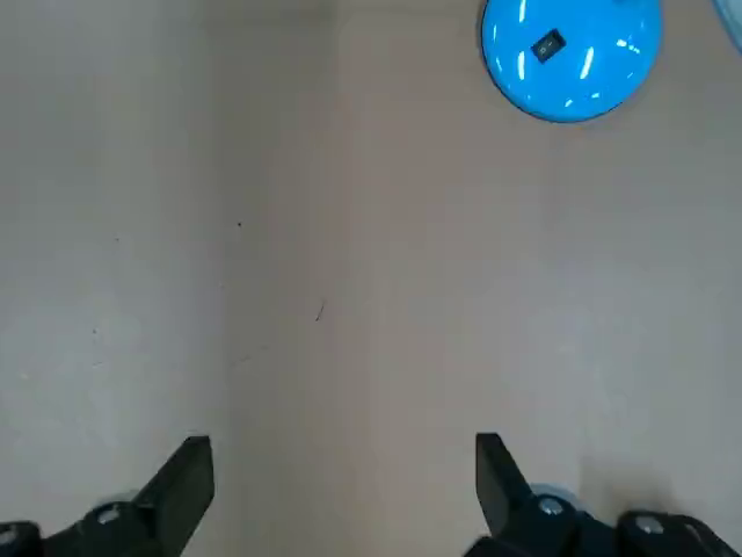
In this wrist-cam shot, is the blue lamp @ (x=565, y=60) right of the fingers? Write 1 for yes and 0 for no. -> 1
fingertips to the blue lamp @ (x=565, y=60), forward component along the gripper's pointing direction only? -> 20.4 centimetres
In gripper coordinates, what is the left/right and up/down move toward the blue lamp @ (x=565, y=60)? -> right 15.3 centimetres and up 19.8 centimetres
